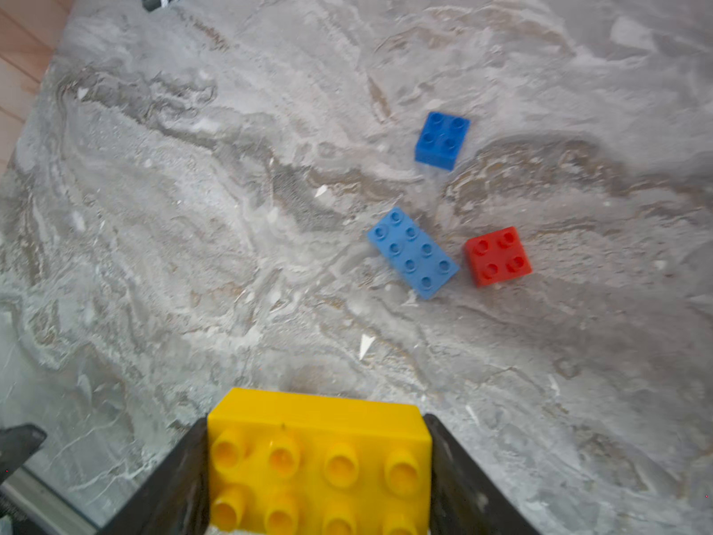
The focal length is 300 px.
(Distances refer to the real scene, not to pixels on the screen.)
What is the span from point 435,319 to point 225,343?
0.183 metres

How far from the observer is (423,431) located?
0.285 ft

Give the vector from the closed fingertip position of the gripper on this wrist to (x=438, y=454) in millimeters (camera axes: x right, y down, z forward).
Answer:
(33, -4, -12)

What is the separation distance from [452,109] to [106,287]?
38.6 centimetres

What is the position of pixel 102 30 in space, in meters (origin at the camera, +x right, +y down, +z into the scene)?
(-0.361, -0.316, 0.376)

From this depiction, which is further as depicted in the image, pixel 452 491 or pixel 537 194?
pixel 537 194

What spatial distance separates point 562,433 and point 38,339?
50.7 cm

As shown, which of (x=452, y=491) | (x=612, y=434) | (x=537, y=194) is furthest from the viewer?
(x=537, y=194)

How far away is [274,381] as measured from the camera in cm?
24.9

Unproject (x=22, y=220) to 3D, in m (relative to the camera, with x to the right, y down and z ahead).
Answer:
(-0.444, -0.059, 0.339)

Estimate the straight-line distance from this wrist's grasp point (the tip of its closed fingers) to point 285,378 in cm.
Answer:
16.5

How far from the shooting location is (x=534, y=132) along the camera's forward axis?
0.828 feet

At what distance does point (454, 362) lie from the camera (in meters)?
0.231

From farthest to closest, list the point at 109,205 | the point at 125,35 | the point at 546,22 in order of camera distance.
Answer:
the point at 125,35, the point at 109,205, the point at 546,22

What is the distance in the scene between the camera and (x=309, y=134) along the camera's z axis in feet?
0.940

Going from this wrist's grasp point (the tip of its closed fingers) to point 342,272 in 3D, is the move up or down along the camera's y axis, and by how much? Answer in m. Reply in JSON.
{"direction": "up", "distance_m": 0.046}

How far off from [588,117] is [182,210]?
363 millimetres

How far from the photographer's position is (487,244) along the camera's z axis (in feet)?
0.728

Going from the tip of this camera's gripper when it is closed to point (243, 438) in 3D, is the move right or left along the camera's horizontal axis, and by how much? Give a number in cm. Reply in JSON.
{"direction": "left", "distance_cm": 1.9}

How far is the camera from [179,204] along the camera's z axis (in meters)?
0.298

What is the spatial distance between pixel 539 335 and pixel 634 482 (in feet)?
0.290

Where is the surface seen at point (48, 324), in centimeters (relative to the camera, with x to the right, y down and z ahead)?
(-35.5, 6.2, 30.0)

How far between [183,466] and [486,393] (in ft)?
0.680

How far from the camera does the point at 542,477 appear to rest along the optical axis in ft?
0.696

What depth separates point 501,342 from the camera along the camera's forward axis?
229 mm

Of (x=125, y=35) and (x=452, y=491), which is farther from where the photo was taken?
(x=125, y=35)
